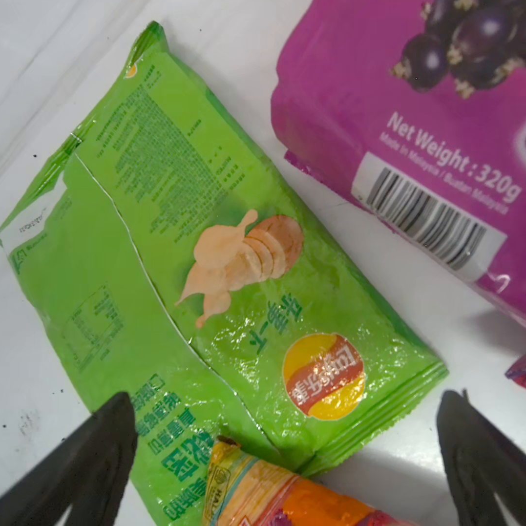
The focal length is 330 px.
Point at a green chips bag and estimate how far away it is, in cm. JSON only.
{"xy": [205, 305], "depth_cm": 15.9}
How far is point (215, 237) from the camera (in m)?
0.16
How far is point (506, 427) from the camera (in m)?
0.14
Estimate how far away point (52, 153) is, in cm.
22.4
